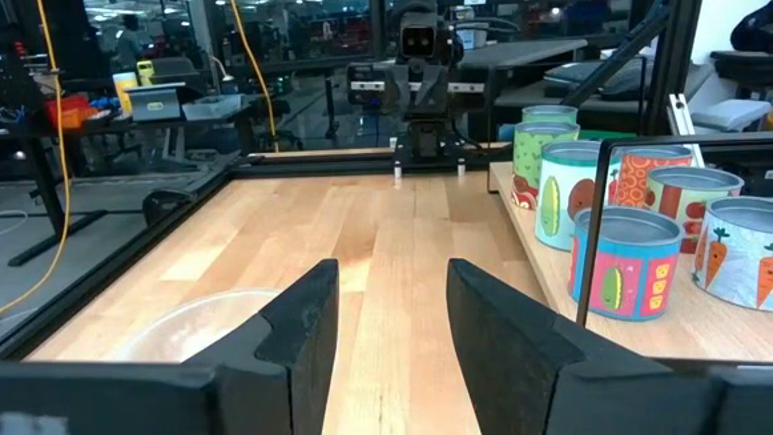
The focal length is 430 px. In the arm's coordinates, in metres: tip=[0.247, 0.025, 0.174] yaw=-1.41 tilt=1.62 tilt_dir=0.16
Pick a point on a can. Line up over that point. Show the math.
Can: at (733, 262)
Spot straight below the gripper: below the image
Gap right in the image ~ 0.244 m
Gap up in the image ~ 0.164 m
Image right, in the arm's axes = (cos(yaw), sin(yaw)) = (cos(-1.41), sin(-1.41)) = (0.160, -0.987)
Image up, in the arm's axes = (-sin(yaw), cos(yaw)) = (0.987, 0.160)
Move = gap right * image right + gap up * image up = 0.244 * (0.160, -0.987) + 0.164 * (0.987, 0.160) = (0.201, -0.215) m
Goal = tip + move = (0.247, 0.025) + (0.201, -0.215) = (0.448, -0.190) m
Length of the move = sqrt(0.201**2 + (-0.215)**2) = 0.294 m
Lined up already (within 0.02 m)? 0.294 >= 0.02, so no
